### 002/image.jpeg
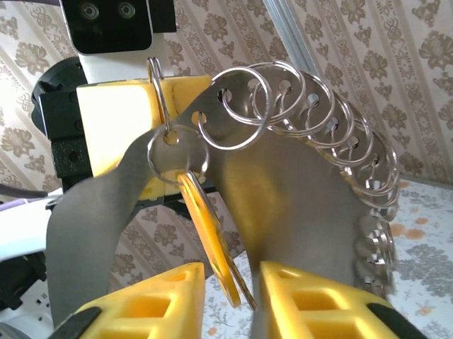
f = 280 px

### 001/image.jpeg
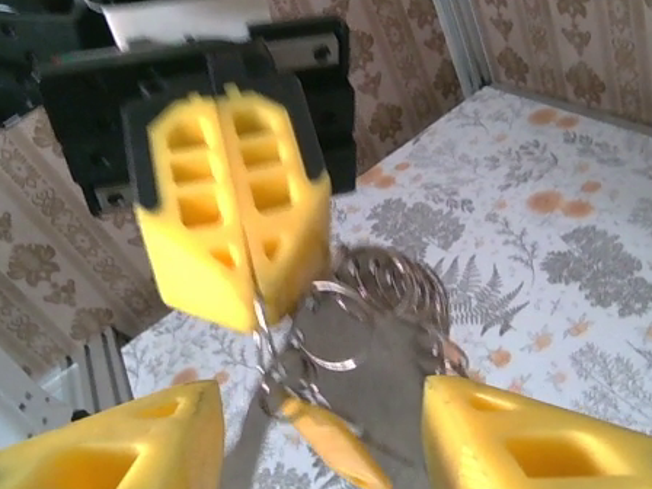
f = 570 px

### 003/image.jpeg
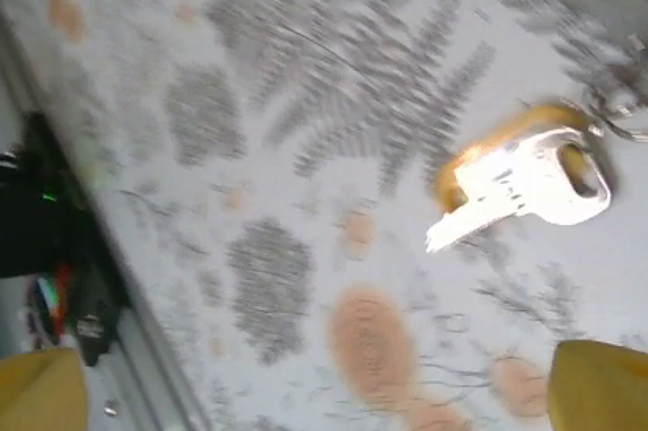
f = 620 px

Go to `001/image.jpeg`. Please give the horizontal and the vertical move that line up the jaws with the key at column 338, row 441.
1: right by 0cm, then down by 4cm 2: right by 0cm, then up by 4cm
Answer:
1
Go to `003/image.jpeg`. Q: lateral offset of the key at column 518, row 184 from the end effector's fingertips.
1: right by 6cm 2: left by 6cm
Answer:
1
